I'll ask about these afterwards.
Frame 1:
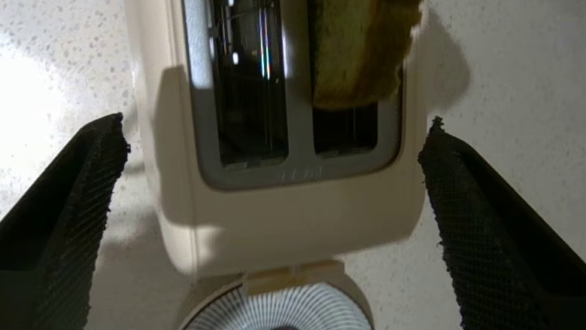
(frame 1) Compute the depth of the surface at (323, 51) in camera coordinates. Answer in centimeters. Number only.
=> 19.1
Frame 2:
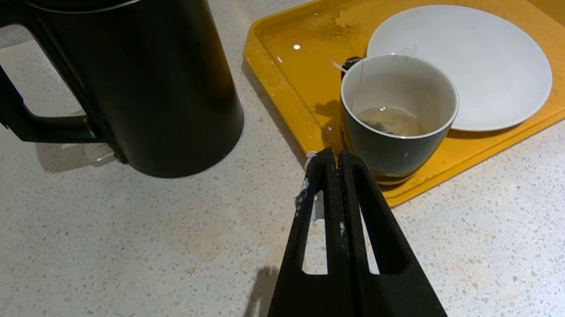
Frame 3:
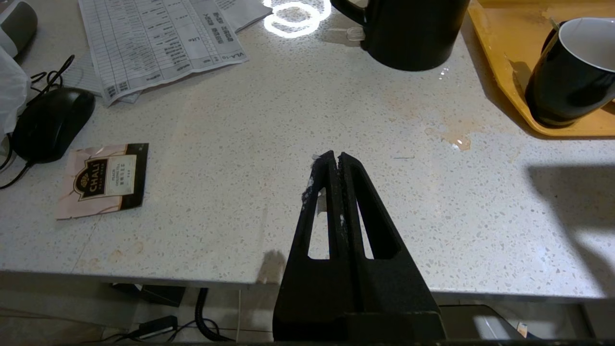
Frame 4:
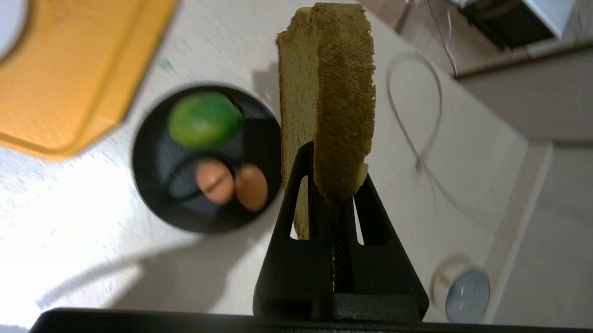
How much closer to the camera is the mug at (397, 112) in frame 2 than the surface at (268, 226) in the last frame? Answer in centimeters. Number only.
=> 11.4
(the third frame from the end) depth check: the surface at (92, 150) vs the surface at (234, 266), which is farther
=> surface at (92, 150)
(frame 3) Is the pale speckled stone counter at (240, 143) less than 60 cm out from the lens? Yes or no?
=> Yes.
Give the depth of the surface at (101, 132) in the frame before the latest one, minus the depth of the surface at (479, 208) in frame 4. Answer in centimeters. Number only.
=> -21.9
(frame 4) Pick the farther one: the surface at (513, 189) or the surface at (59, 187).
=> surface at (513, 189)
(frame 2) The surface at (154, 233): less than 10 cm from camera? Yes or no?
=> No.
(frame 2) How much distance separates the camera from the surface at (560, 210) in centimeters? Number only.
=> 32.3
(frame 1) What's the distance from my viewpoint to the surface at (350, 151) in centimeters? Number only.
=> 21.3
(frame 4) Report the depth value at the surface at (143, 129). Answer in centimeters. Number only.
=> 37.6
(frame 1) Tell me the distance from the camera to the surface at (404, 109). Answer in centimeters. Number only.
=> 21.6
